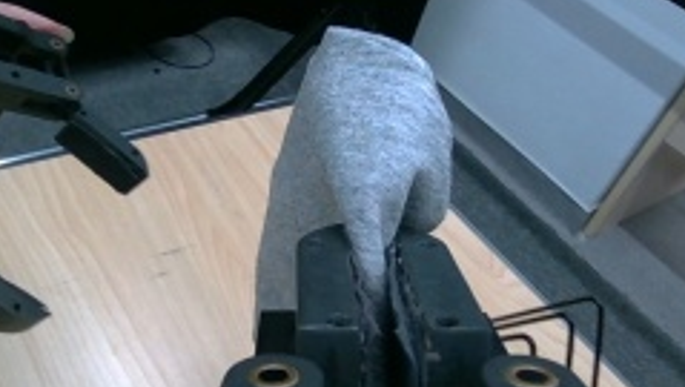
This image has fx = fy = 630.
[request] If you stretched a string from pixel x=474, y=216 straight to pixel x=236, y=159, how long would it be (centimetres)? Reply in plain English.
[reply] That's roughly 104.3 cm.
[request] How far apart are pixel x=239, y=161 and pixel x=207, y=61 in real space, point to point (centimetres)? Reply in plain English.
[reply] Somewhere around 122.5 cm.
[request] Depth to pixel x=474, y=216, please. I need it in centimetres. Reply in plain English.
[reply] 157.2 cm, roughly.
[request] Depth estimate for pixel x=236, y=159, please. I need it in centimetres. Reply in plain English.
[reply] About 62.8 cm.
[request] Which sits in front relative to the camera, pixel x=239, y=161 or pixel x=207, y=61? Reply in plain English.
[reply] Pixel x=239, y=161 is the nearer one.
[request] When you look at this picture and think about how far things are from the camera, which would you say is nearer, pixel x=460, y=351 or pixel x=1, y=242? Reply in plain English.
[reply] Pixel x=460, y=351 is the nearer one.
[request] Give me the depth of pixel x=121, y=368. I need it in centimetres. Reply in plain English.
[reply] About 43.4 cm.
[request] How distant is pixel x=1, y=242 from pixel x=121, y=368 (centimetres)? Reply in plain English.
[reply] 15.6 cm or so.
